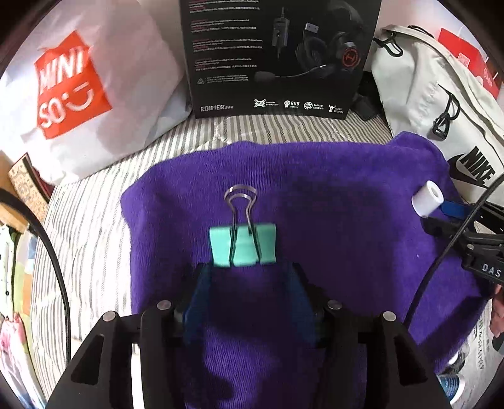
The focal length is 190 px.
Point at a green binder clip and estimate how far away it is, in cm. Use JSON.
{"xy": [245, 244], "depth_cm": 12.0}
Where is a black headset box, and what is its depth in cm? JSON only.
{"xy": [294, 57], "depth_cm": 15.0}
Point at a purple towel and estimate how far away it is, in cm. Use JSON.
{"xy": [338, 202], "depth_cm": 15.2}
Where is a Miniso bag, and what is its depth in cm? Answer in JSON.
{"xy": [105, 94], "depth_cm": 9.6}
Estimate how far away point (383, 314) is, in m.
0.062
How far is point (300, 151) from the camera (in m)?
0.140
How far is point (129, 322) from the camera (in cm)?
6.5
